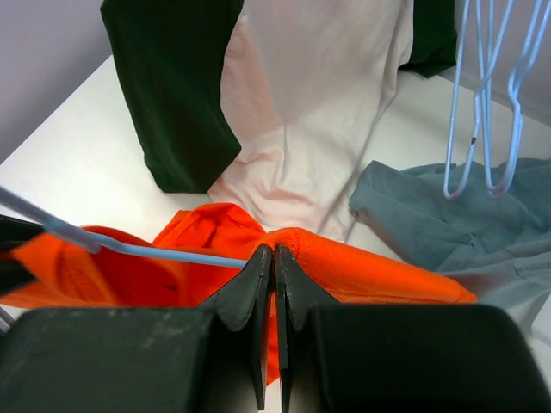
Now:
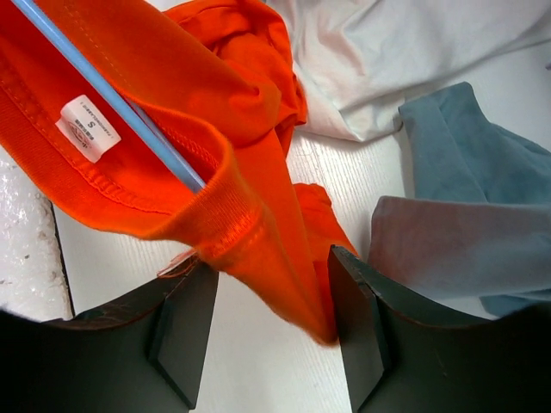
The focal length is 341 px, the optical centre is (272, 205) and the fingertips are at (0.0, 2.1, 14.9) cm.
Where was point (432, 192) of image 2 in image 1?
[412, 242]
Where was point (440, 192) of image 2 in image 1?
[417, 238]
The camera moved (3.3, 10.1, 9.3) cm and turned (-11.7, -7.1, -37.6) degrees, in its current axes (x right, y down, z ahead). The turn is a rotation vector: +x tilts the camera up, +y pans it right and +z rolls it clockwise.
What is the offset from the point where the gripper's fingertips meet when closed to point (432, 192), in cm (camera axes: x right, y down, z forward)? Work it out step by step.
Match in image 1: (412, 242)
Lens distortion: small
Without the rotation = (412, 242) rotated by (11.7, 7.1, 37.6) degrees = (424, 271)
Parallax in y = 271 - 192 = 79 px
Pixels from centre = 271 - 205 = 66 px
Depth = (focal length * move down - pixels from centre * move ahead) / parallax = (341 * 10.1 - 66 * 9.3) / 79 = (3444.1 - 613.8) / 79 = 2830.3 / 79 = 35.8 cm
Right of the camera ~ 17.0 cm
Down from the camera ~ -1.4 cm
From the fingertips = (right, down, depth) - fingertips = (17.0, -1.4, 35.8) - (0.0, 2.1, 14.9) = (17.0, -3.5, 20.9) cm
Would closing now pinch that exact spot? no
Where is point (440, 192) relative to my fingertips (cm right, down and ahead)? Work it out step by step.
Match in image 1: (417, 238)
Lens distortion: small
Without the rotation = (417, 238) rotated by (11.7, 7.1, 37.6) degrees = (431, 271)
Parallax in y = 271 - 192 = 79 px
Pixels from centre = 271 - 205 = 66 px
Depth = (focal length * move down - pixels from centre * move ahead) / parallax = (341 * 10.1 - 66 * 9.3) / 79 = (3444.1 - 613.8) / 79 = 2830.3 / 79 = 35.8 cm
Right of the camera ~ 17.8 cm
Down from the camera ~ -1.4 cm
From the fingertips = (right, down, depth) - fingertips = (17.8, -1.4, 35.8) - (0.0, 2.1, 14.9) = (17.8, -3.5, 20.9) cm
Would closing now pinch that exact spot? no
